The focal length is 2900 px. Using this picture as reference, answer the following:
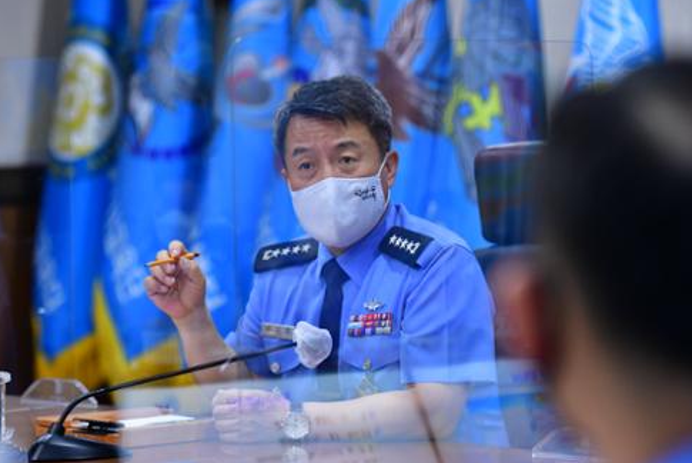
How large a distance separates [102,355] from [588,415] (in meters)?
7.95

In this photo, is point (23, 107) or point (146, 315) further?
point (23, 107)

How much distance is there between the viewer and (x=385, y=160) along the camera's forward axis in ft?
15.7

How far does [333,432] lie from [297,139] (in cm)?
51

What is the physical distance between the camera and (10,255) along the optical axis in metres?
8.94

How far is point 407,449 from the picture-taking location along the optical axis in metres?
4.59

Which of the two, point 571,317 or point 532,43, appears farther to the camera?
point 532,43

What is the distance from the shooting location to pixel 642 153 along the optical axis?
3.72 feet

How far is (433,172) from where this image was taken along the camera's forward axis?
4.86m

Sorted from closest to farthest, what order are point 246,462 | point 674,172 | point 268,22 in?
point 674,172 → point 246,462 → point 268,22

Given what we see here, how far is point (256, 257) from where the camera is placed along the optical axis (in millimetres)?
5093

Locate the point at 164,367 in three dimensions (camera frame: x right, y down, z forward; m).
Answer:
(-0.40, 0.30, 6.45)

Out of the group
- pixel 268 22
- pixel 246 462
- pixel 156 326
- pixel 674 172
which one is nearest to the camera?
pixel 674 172

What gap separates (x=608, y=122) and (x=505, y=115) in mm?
3823

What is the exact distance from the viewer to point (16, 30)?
1085 centimetres

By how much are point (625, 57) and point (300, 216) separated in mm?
2255

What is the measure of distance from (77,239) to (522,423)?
4809mm

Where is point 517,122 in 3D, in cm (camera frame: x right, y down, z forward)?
(29, -19, 495)

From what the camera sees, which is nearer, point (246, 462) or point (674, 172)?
point (674, 172)

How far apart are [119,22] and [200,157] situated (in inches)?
43.8

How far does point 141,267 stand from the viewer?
8.03 metres

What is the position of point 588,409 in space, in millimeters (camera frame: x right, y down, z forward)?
(103, 75, 1228)

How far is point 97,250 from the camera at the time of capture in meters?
9.46
